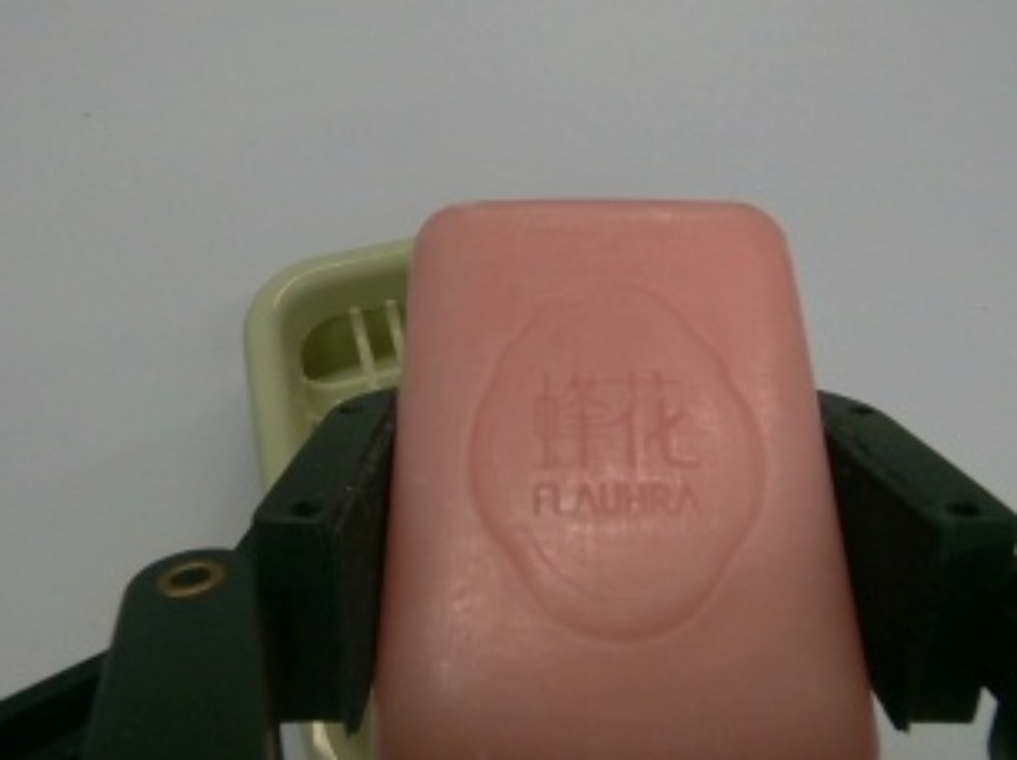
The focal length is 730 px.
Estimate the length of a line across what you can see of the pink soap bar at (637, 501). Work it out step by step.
Actual size ≈ 4.6 cm
Endpoints: (395, 501), (831, 501)
Apparent size = 831 - 395 = 436 px
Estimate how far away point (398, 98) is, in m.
0.247
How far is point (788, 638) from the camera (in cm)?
6.9
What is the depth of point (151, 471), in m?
0.175
